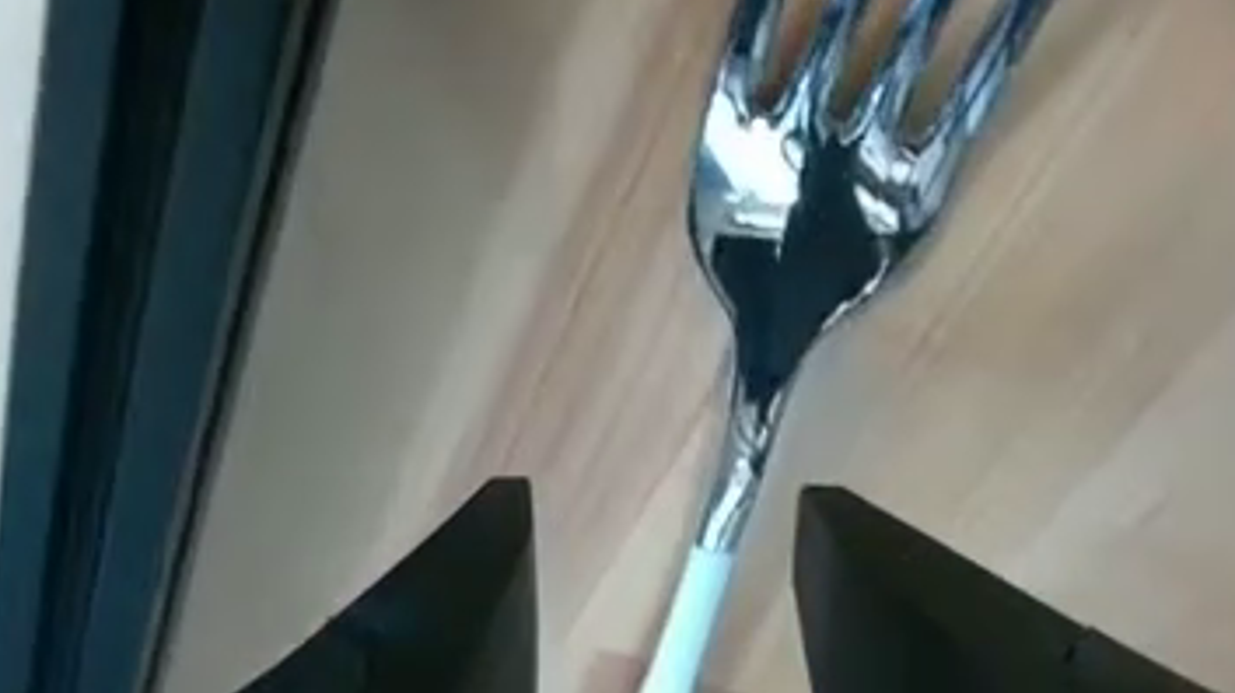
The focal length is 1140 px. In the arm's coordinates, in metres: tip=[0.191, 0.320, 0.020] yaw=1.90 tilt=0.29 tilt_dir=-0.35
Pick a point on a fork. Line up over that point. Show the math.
Fork: pixel (823, 187)
Where the gripper would land: (694, 382)
Offset right in the image ≈ 0.012 m
Offset up in the image ≈ 0.026 m
Image right, in the arm's axes = (cos(yaw), sin(yaw)) = (cos(1.90), sin(1.90)) = (-0.323, 0.946)
Image up, in the arm's axes = (-sin(yaw), cos(yaw)) = (-0.946, -0.323)
Move = offset right × image right + offset up × image up = 0.012 × (-0.323, 0.946) + 0.026 × (-0.946, -0.323) = (-0.028, 0.003) m
New position = tip + move = (0.191, 0.320) + (-0.028, 0.003) = (0.163, 0.323) m
Distance to move = √((-0.028)² + 0.003²) = 0.028 m
Lined up before the move (within 0.02 m)? 0.028 ≥ 0.02, so no
